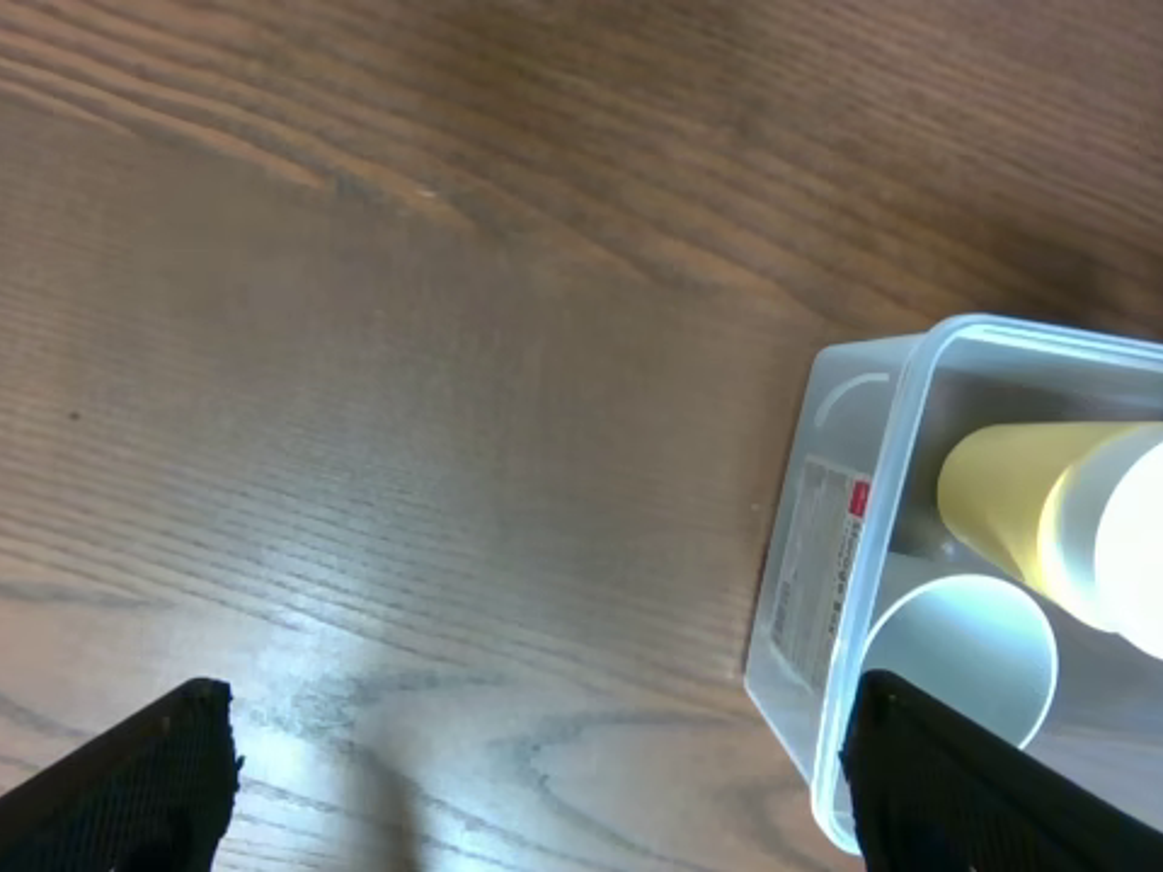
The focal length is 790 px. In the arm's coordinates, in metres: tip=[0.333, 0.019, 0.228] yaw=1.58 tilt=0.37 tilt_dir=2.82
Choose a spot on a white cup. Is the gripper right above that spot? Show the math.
White cup: at (963, 638)
Going straight down, the gripper lands at: (449, 458)
Error right in the picture ≈ 0.181 m
Error up in the picture ≈ -0.056 m
Picture right, in the arm's axes = (cos(yaw), sin(yaw)) = (cos(1.58), sin(1.58)) = (-0.009, 1.000)
Picture up, in the arm's axes = (-sin(yaw), cos(yaw)) = (-1.000, -0.009)
Move = error right × picture right + error up × picture up = 0.181 × (-0.009, 1.000) + (-0.056) × (-1.000, -0.009) = (0.054, 0.182) m
Goal = tip + move = (0.333, 0.019) + (0.054, 0.182) = (0.387, 0.201) m
Length of the move = √(0.054² + 0.182²) = 0.190 m
Lined up (within 0.02 m)? 0.190 ≥ 0.02, so no
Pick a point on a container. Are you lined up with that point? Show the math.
Container: at (1144, 737)
Going straight down, the gripper lands at: (449, 458)
Error right in the picture ≈ 0.343 m
Error up in the picture ≈ -0.140 m
Picture right, in the arm's axes = (cos(yaw), sin(yaw)) = (cos(1.58), sin(1.58)) = (-0.009, 1.000)
Picture up, in the arm's axes = (-sin(yaw), cos(yaw)) = (-1.000, -0.009)
Move = error right × picture right + error up × picture up = 0.343 × (-0.009, 1.000) + (-0.140) × (-1.000, -0.009) = (0.137, 0.344) m
Goal = tip + move = (0.333, 0.019) + (0.137, 0.344) = (0.470, 0.363) m
Length of the move = √(0.137² + 0.344²) = 0.370 m
Lined up (within 0.02 m)? 0.370 ≥ 0.02, so no
